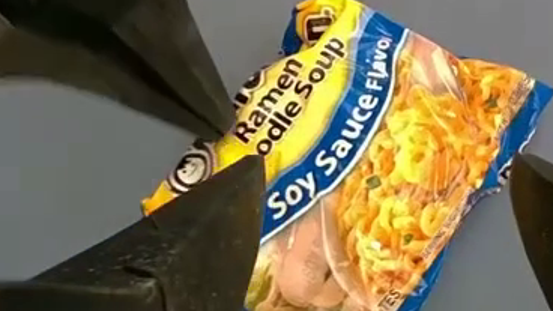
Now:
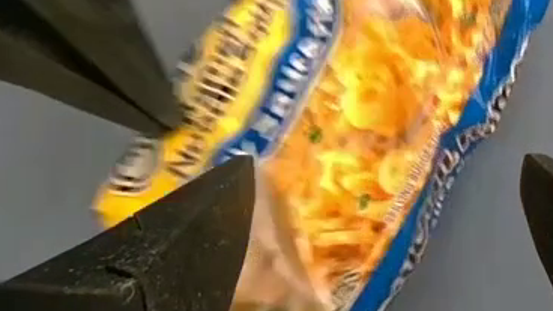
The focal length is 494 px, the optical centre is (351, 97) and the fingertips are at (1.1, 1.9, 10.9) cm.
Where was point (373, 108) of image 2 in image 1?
[421, 168]
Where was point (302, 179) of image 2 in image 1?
[363, 216]
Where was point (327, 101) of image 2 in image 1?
[382, 153]
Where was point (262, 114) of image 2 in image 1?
[318, 151]
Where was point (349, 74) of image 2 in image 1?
[403, 136]
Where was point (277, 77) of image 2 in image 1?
[334, 123]
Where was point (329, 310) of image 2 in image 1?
out of view
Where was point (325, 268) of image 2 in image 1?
[376, 286]
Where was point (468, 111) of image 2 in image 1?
[487, 179]
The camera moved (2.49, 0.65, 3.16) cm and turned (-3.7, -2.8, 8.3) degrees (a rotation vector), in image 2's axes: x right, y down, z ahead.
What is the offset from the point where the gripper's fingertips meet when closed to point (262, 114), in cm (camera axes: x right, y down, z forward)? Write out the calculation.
In image 1: (318, 151)
Lens distortion: small
Without the rotation = (318, 151) rotated by (3.7, 2.8, -8.3) degrees = (348, 121)
Disparity in x = 348 - 262 = 86 px
Pixels from centre = 348 - 351 = -3 px
Depth = (focal length * move right - pixels from centre * move ahead) / disparity = (494 * 2.49 - (-3) * 3.16) / 86 = (1230.06 - (-9.48)) / 86 = 1239.54 / 86 = 14.4 cm
Right of the camera = (x - centre x) * depth / focal length = (262 - 351) * 14.4 / 494 = -2.6 cm
Down from the camera = (y - centre y) * depth / focal length = (114 - 97) * 14.4 / 494 = 0.5 cm
From the fingertips = (right, down, depth) - fingertips = (-2.6, 0.5, 14.4) - (1.1, 1.9, 10.9) = (-3.7, -1.4, 3.5) cm
Between the fingers? no
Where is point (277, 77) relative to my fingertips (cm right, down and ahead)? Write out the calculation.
In image 1: (334, 123)
Lens distortion: small
Without the rotation = (334, 123) rotated by (3.7, 2.8, -8.3) degrees = (360, 92)
Disparity in x = 360 - 277 = 83 px
Pixels from centre = 360 - 351 = 9 px
Depth = (focal length * move right - pixels from centre * move ahead) / disparity = (494 * 2.49 - 9 * 3.16) / 83 = (1230.06 - 28.44) / 83 = 1201.62 / 83 = 14.5 cm
Right of the camera = (x - centre x) * depth / focal length = (277 - 351) * 14.5 / 494 = -2.2 cm
Down from the camera = (y - centre y) * depth / focal length = (77 - 97) * 14.5 / 494 = -0.6 cm
From the fingertips = (right, down, depth) - fingertips = (-2.2, -0.6, 14.5) - (1.1, 1.9, 10.9) = (-3.3, -2.5, 3.6) cm
Between the fingers? no
